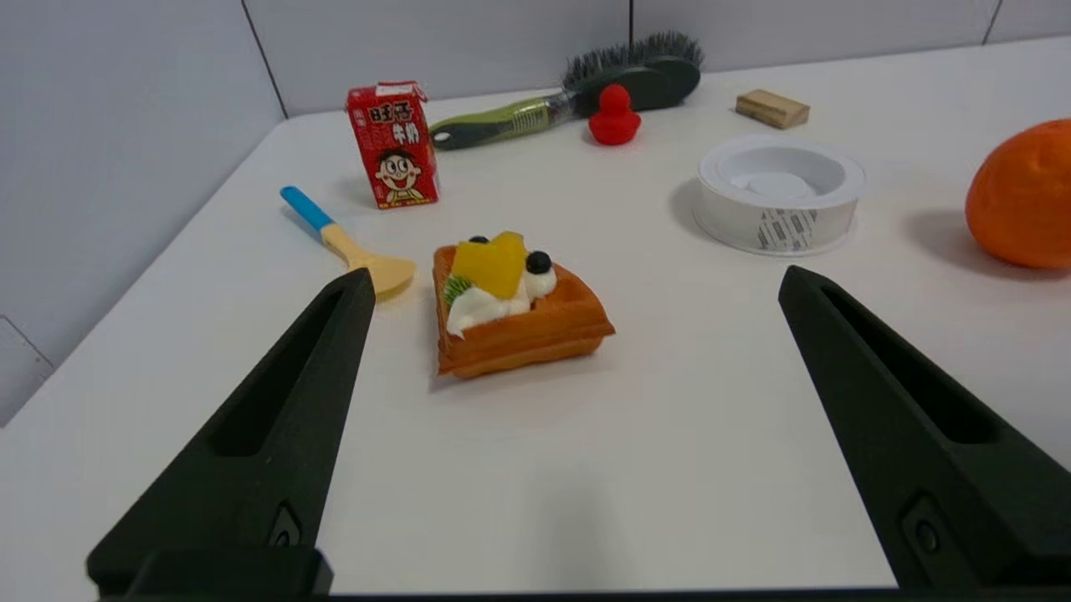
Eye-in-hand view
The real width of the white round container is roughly ninety-six millimetres.
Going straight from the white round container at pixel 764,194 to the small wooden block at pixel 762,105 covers one hundred eighty-five millimetres.
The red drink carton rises eighty-five millimetres from the table.
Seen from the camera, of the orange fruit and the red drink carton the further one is the red drink carton.
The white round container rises thirty-two millimetres from the table.
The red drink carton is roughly fifty-three millimetres across.
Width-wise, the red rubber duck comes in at forty millimetres.
